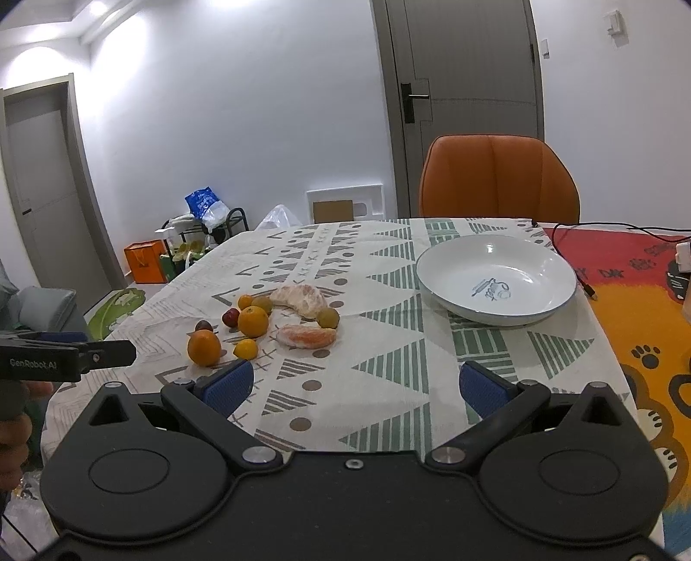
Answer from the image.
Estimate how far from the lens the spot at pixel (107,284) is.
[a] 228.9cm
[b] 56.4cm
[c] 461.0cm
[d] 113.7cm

a

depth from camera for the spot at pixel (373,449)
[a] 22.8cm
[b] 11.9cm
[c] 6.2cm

a

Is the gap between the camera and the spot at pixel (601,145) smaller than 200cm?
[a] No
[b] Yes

b

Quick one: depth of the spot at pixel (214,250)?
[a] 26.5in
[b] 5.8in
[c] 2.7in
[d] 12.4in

a

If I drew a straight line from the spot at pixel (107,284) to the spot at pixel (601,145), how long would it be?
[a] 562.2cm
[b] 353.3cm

b

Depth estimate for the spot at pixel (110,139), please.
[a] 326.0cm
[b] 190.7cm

b

